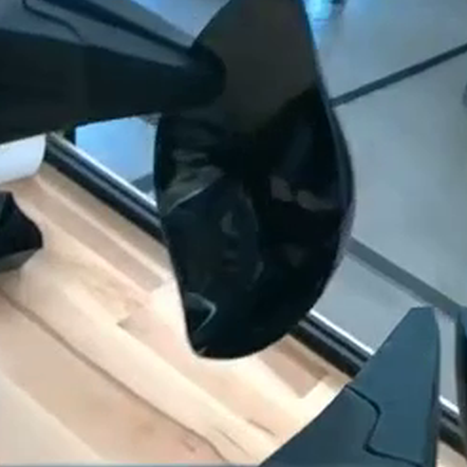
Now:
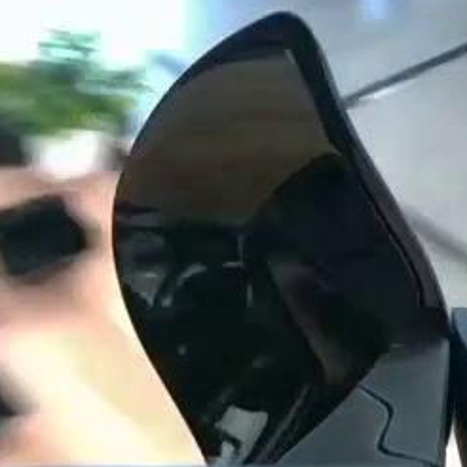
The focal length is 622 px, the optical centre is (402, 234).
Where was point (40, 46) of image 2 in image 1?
out of view
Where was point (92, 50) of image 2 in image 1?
hidden
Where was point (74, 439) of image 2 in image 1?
[18, 440]
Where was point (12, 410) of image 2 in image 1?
out of view
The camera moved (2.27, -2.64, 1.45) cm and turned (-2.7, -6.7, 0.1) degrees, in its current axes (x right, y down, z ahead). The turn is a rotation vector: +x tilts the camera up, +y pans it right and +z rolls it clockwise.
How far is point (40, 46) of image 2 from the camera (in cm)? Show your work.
Match in image 1: out of view, so can't triangulate
Depth ≈ 56.8 cm
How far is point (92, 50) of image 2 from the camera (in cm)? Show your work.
Match in image 1: hidden, so can't triangulate
Depth ≈ 59.3 cm
